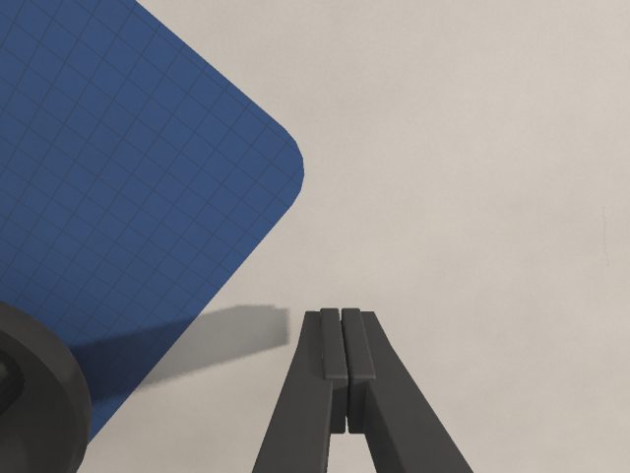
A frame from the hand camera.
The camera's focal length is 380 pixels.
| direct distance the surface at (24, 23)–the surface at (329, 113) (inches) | 3.6 |
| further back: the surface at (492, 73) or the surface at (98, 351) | surface at (98, 351) |
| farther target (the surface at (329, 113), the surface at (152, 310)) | surface at (152, 310) |
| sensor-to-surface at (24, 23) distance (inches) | 4.3 |
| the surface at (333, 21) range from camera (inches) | 4.3 |
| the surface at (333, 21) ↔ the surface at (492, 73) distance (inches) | 2.0 |
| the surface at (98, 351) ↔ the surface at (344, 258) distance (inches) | 4.0 |
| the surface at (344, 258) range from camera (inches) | 5.3 |
